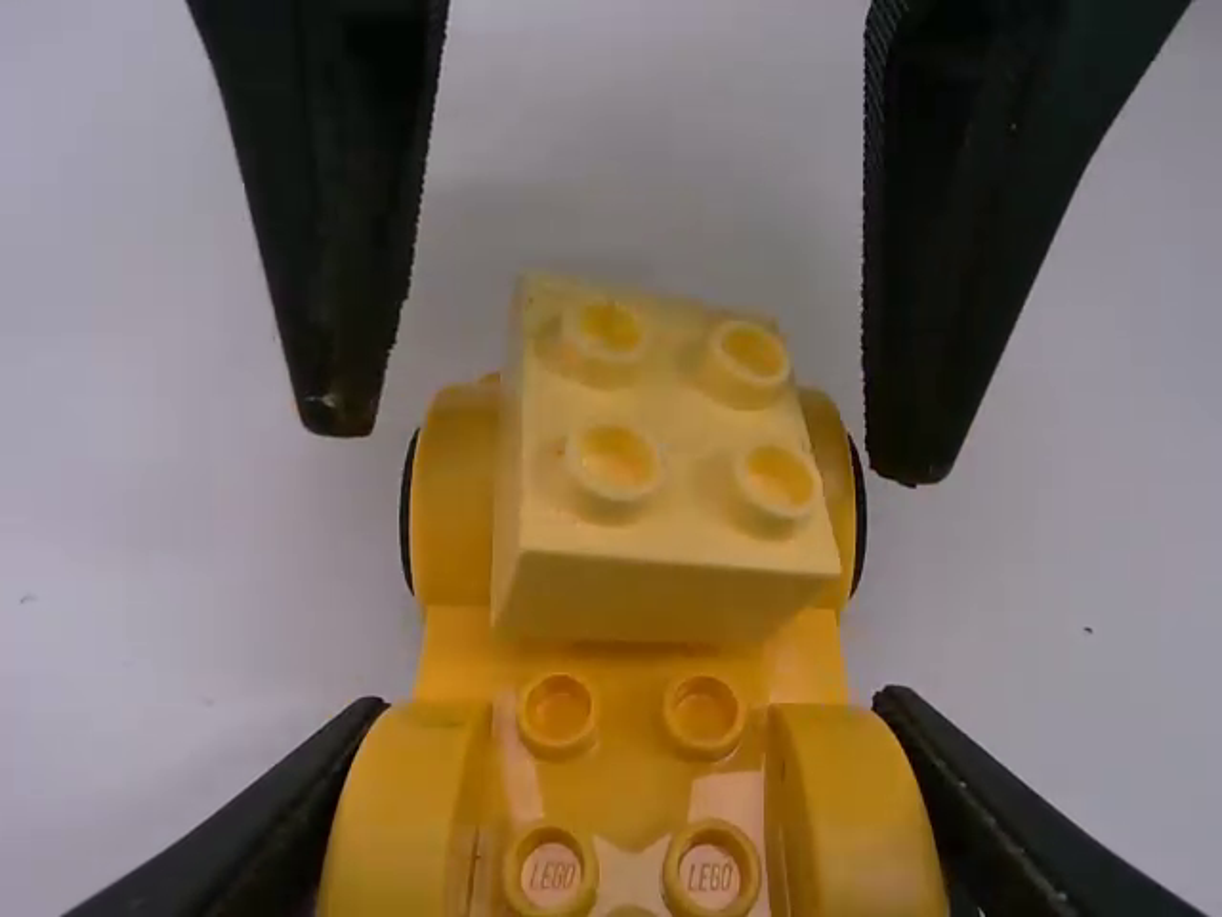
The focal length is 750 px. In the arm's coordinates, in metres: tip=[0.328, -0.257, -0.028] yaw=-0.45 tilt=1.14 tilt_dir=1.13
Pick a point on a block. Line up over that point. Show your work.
Block: at (659, 514)
Where the gripper would land: (631, 736)
Gap right in the image: about 0.004 m
Gap up in the image: about 0.010 m
Image right, in the arm's axes = (cos(yaw), sin(yaw)) = (cos(-0.45), sin(-0.45)) = (0.900, -0.435)
Image up, in the arm's axes = (-sin(yaw), cos(yaw)) = (0.435, 0.900)
Move = gap right * image right + gap up * image up = 0.004 * (0.900, -0.435) + 0.010 * (0.435, 0.900) = (0.008, 0.007) m
Target = tip + move = (0.328, -0.257) + (0.008, 0.007) = (0.336, -0.250) m
Distance to move = sqrt(0.008^2 + 0.007^2) = 0.011 m
Lined up already (within 0.02 m)? 0.011 < 0.02, so yes
